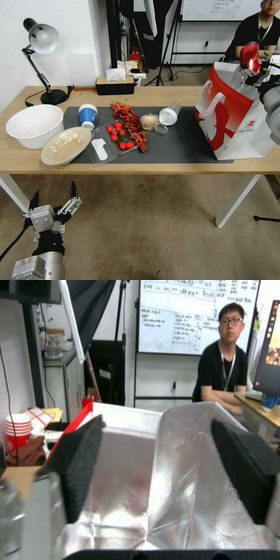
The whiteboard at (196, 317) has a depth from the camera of 2.304 m.
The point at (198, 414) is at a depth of 0.278 m.
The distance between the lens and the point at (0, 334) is 0.898 m.
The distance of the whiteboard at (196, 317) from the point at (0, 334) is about 2.060 m.
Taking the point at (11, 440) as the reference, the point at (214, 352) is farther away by 0.639 m.
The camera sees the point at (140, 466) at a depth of 0.333 m.
